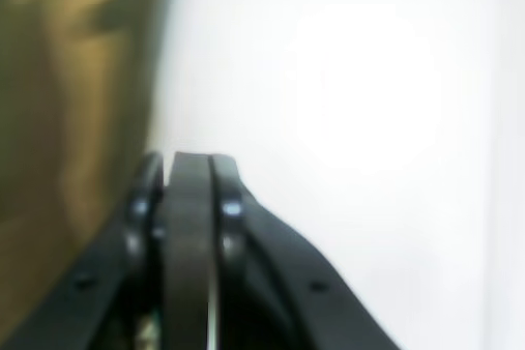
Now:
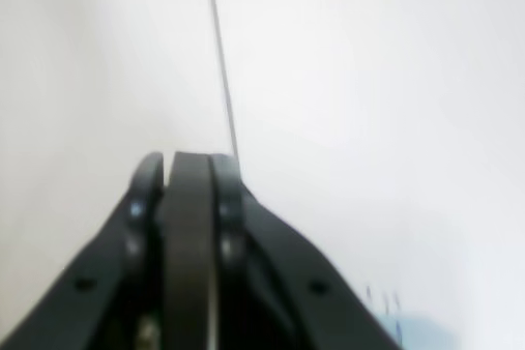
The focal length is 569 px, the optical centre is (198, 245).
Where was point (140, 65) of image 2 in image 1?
[418, 206]
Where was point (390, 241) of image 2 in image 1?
out of view
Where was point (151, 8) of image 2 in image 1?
[441, 156]
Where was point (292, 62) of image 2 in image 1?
out of view
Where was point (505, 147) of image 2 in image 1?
out of view
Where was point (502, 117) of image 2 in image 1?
out of view
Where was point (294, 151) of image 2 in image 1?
out of view
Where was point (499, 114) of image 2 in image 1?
out of view
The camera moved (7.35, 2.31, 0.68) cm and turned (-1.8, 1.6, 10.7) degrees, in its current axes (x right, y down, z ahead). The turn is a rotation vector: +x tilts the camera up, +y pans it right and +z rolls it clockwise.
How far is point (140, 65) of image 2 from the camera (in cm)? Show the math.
Match in image 1: (418, 206)
Lens distortion: small
Without the rotation = (418, 206) rotated by (1.8, -1.6, -10.7) degrees = (388, 150)
Disparity in x = 388 - 140 = 248 px
Pixels from centre = 388 - 198 = 190 px
Depth = (focal length · move right - pixels from centre · move ahead) / disparity = (569 · 7.35 - 190 · 0.68) / 248 = (4182.15 - 129.2) / 248 = 4052.95 / 248 = 16.3 cm
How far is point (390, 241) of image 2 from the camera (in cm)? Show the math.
Match in image 1: out of view, so can't triangulate
Depth by eye ≈ 15.3 cm
